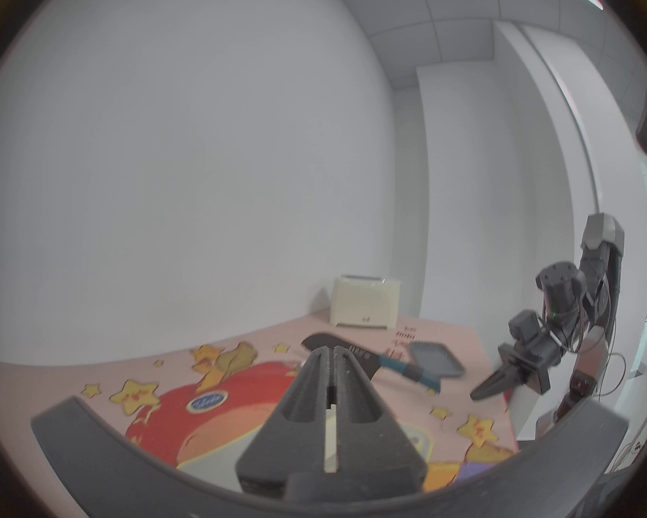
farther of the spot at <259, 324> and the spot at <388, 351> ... The spot at <259, 324>
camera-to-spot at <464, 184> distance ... 112 centimetres
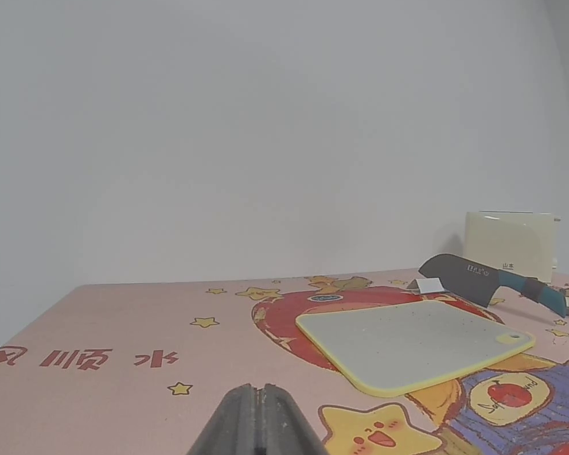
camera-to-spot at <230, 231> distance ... 64 centimetres
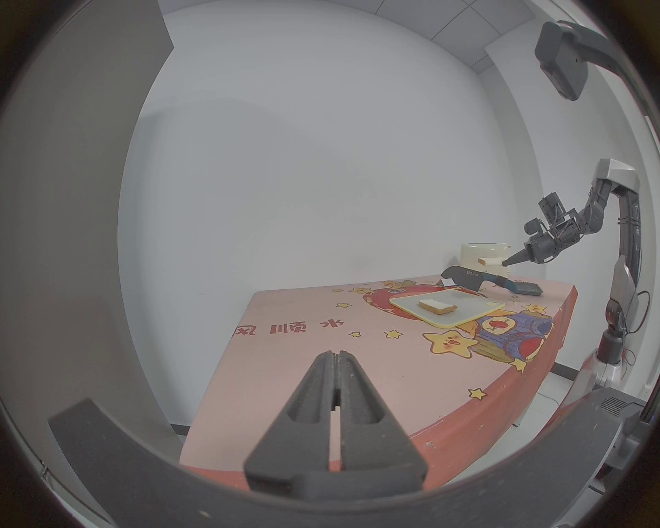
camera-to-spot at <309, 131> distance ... 63 centimetres
